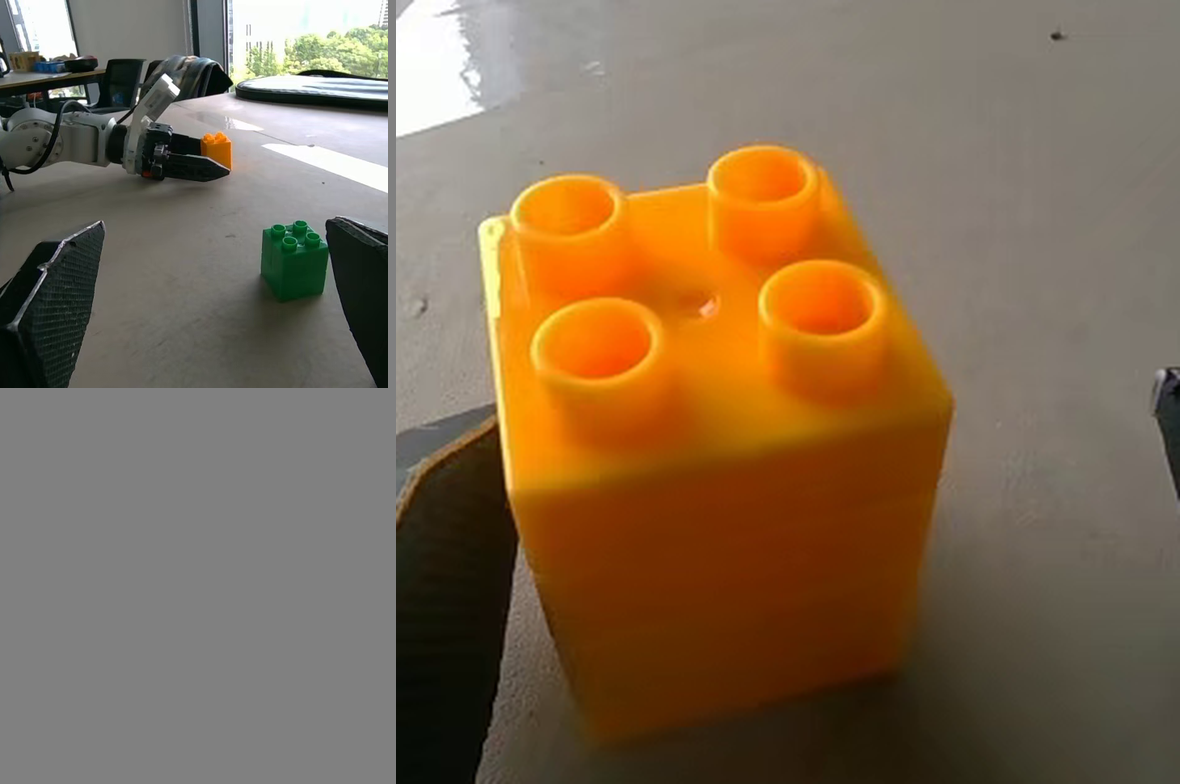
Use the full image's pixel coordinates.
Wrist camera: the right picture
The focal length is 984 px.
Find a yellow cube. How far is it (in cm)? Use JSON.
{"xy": [710, 450], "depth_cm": 7.1}
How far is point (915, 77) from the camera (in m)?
0.177
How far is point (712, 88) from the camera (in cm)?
17.9
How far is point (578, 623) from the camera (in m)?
0.081
